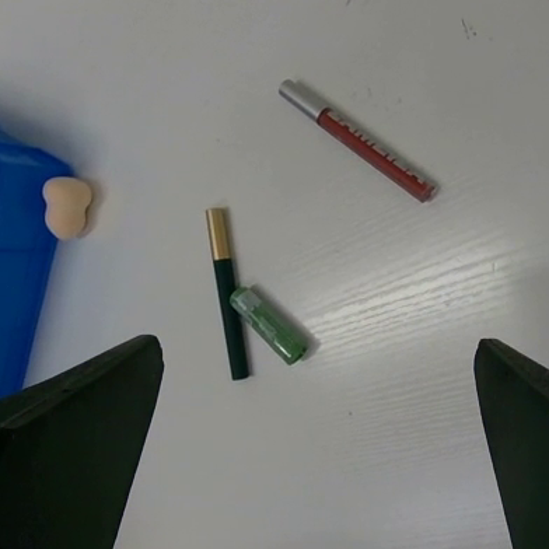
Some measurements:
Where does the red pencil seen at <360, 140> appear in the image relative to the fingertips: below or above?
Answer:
above
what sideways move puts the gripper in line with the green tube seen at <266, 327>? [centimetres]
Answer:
left 4.5 centimetres
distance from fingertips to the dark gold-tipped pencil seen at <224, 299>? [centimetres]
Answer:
around 27.6 centimetres
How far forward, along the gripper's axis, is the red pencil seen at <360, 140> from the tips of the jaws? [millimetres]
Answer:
around 213 millimetres
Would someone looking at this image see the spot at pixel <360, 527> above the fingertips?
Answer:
no
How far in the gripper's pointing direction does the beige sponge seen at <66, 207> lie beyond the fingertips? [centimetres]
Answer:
around 26.9 centimetres
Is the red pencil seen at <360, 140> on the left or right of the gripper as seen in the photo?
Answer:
right
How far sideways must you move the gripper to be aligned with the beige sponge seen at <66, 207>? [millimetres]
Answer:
left 231 millimetres
